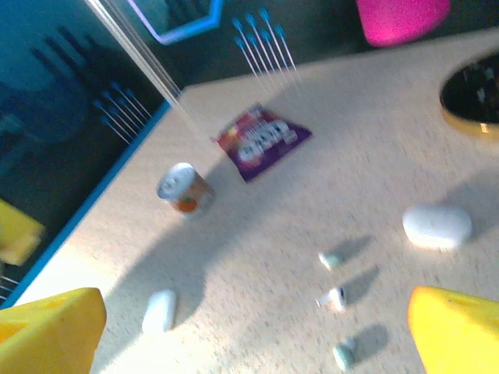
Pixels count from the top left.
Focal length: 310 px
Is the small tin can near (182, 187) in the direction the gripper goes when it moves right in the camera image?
no
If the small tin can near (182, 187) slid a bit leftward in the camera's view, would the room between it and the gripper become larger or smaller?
larger
